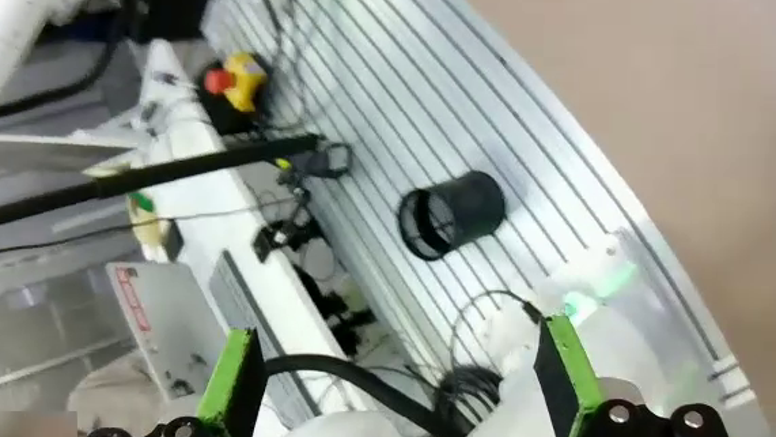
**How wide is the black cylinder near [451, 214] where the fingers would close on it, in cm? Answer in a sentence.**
Side to side, the width of the black cylinder near [451, 214] is about 7.1 centimeters.

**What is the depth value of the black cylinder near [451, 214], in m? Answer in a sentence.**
The z-distance from the camera to the black cylinder near [451, 214] is 0.503 meters.

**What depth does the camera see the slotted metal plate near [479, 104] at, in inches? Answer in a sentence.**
The slotted metal plate near [479, 104] sits 21.6 inches from the camera.

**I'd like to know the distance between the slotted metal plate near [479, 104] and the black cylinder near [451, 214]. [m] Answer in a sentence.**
The distance of the slotted metal plate near [479, 104] from the black cylinder near [451, 214] is about 0.139 meters.

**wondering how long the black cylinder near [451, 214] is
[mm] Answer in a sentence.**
The real-world length of the black cylinder near [451, 214] comes to approximately 126 millimeters.

